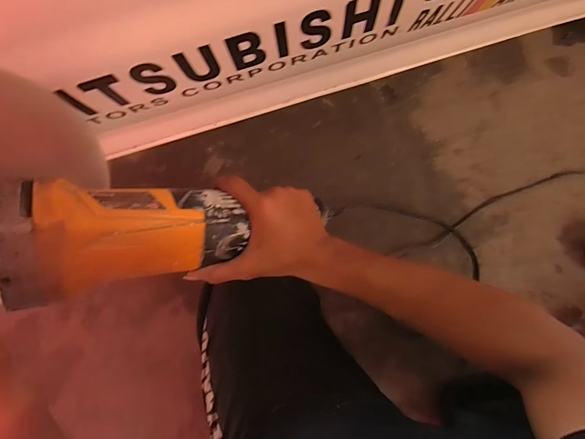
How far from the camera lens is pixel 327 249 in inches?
13.76

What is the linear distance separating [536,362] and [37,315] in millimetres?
925

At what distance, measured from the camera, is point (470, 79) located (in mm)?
768

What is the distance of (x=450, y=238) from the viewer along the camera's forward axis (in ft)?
2.422

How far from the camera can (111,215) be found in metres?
0.282

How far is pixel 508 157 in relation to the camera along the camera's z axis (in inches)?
28.74

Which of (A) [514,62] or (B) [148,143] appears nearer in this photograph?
(B) [148,143]

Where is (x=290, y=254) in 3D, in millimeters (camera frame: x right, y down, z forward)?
(-2, 36, 347)

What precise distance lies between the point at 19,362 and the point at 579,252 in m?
1.215

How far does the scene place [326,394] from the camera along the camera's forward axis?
1.262 ft

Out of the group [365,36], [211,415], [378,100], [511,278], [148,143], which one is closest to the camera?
[365,36]

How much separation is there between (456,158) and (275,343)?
22.53 inches

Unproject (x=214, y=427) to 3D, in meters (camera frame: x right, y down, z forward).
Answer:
(-0.096, 0.258, 0.425)

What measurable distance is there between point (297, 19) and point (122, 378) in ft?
2.609

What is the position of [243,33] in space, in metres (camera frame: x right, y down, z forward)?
(-0.044, -0.171, 0.314)

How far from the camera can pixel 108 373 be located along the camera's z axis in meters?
0.769

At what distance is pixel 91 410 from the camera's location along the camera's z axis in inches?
29.77

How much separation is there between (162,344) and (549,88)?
1.049 meters

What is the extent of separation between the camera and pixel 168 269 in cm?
32.5

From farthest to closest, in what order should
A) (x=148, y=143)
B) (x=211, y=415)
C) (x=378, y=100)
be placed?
(x=378, y=100), (x=148, y=143), (x=211, y=415)

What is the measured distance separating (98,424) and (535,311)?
859mm

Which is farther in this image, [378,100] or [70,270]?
[378,100]

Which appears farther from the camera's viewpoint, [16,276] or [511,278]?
[511,278]
